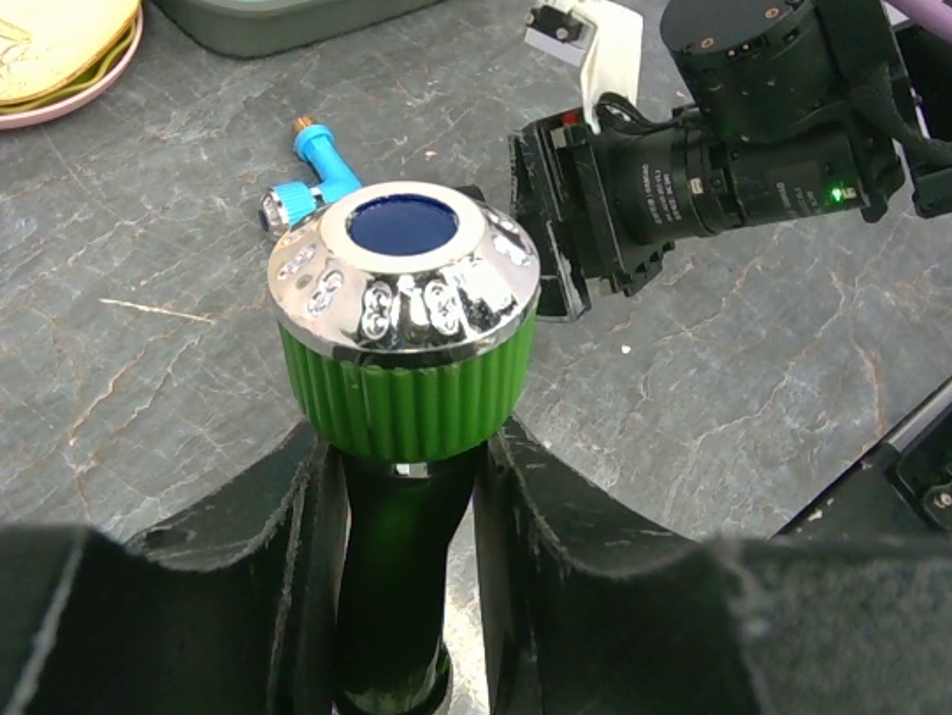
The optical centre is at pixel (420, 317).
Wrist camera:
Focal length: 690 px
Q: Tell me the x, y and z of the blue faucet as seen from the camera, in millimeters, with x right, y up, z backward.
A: (-81, 69, -424)
